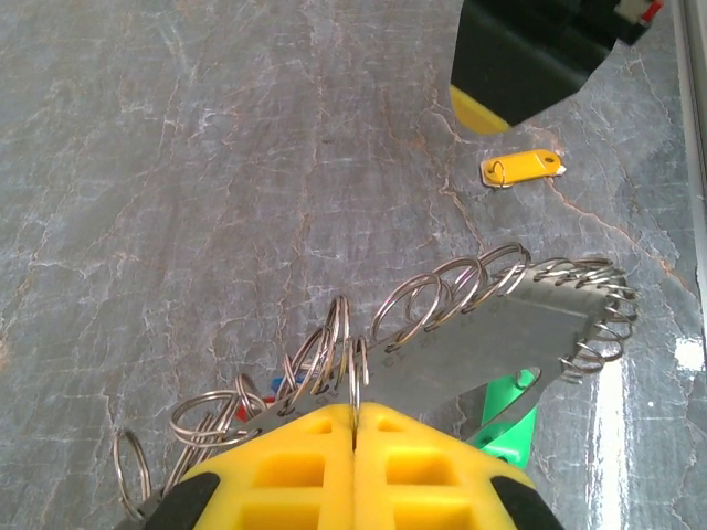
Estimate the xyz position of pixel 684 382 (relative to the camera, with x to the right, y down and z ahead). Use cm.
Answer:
(15.8, 5.5, 20.2)

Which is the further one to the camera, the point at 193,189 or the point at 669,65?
the point at 669,65

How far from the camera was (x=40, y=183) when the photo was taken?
31.5cm

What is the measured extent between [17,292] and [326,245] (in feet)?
0.634

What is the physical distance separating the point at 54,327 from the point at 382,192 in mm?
212

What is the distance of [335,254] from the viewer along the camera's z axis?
25.8 cm

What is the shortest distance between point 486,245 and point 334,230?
91mm

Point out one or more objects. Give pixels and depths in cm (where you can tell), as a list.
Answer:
- desk (166, 166): 31.2 cm
- yellow key (521, 168): 27.3 cm
- keyring (507, 446)
- green key (510, 411)

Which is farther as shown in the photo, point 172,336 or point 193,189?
point 193,189

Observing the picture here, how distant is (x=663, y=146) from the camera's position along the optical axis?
0.278 metres

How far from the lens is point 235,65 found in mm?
368

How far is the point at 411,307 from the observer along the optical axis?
233 millimetres

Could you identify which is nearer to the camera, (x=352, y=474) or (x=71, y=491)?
(x=352, y=474)

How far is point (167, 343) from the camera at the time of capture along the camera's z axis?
0.780 feet

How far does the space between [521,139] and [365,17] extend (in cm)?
19.8

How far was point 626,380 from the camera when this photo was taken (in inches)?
8.07

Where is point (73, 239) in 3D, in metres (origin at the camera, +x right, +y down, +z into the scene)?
(-0.181, -0.018, 0.284)

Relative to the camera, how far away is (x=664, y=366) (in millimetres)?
207
